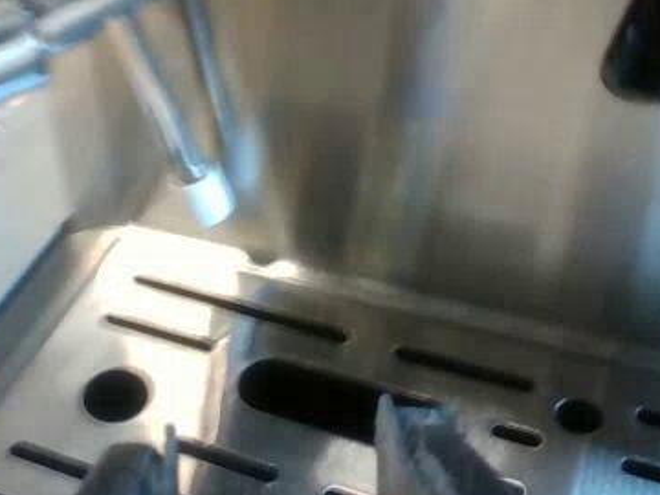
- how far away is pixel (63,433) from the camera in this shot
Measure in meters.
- Approximately 0.280 m.
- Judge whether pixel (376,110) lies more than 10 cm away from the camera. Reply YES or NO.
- YES.
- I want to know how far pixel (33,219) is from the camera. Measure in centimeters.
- Approximately 35.7 cm.
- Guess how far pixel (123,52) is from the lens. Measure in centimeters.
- Approximately 27.8 cm.
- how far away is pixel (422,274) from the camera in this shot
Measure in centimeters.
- Approximately 30.0 cm.
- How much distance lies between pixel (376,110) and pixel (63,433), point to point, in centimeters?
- Approximately 11.3 cm.
